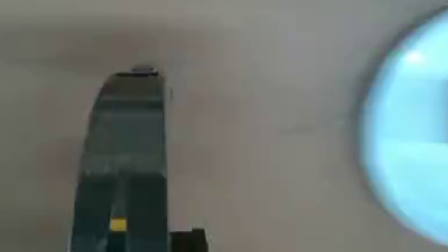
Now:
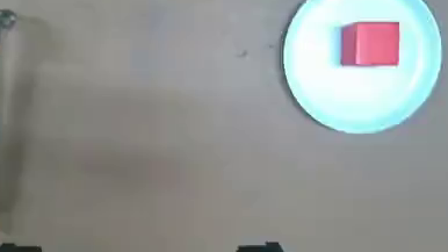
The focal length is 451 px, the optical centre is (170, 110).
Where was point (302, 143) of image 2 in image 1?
out of view
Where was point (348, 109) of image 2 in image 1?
out of view
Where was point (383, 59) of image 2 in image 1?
out of view
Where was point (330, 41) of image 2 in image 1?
[440, 102]
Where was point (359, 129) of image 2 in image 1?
out of view
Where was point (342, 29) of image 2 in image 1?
out of view
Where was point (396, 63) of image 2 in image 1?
out of view
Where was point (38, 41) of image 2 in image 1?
out of view
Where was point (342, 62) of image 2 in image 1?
out of view
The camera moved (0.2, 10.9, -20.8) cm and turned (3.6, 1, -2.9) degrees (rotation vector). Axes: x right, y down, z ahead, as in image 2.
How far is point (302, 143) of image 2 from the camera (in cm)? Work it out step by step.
In image 1: out of view, so can't triangulate
Depth ≈ 56.0 cm
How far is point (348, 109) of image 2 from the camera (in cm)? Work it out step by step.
In image 1: out of view, so can't triangulate
Depth ≈ 55.0 cm
